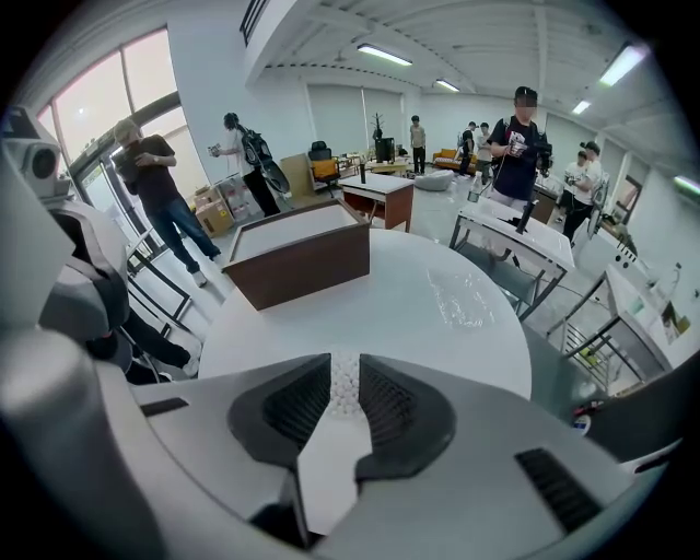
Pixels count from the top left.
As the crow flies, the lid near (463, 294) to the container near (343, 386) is 0.22 metres.
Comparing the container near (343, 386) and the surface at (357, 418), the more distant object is the container near (343, 386).
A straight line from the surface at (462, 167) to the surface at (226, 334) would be 5.86 metres long.
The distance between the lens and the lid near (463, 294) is 0.23 metres.
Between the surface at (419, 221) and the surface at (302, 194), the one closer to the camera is the surface at (419, 221).
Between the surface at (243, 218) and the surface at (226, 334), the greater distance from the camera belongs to the surface at (243, 218).
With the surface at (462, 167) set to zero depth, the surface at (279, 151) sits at -0.81 metres.
